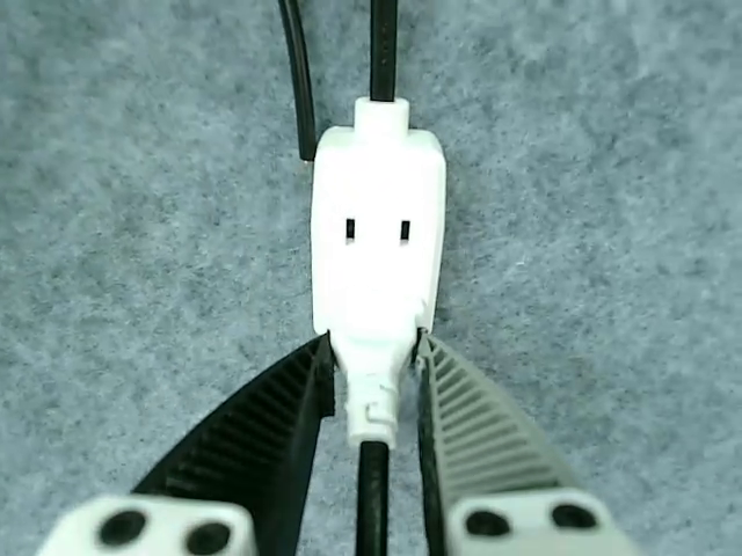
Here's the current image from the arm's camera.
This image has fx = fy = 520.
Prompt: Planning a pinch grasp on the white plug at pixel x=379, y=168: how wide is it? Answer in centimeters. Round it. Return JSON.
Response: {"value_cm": 3}

